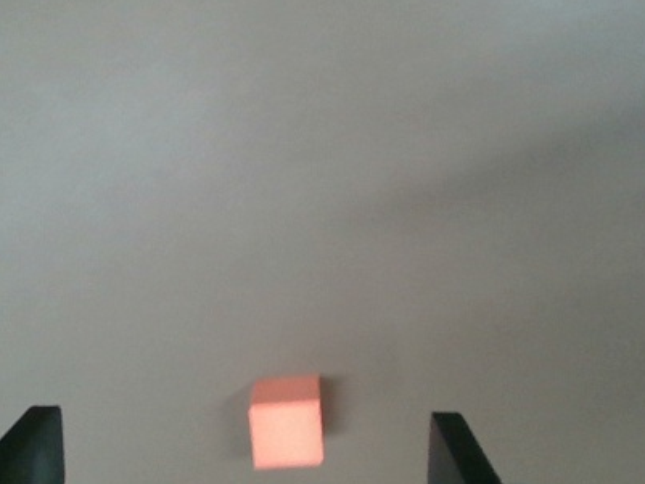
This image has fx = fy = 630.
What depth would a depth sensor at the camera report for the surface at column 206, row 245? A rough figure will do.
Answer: 59 cm
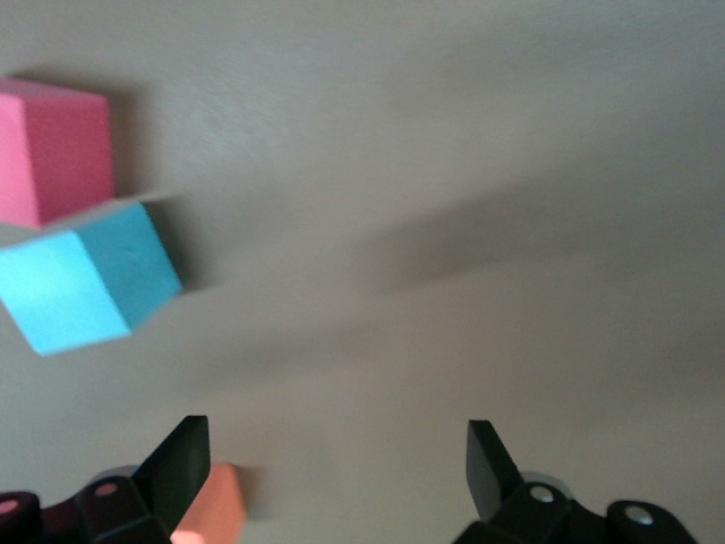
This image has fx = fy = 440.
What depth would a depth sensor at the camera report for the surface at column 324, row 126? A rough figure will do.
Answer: 24 cm
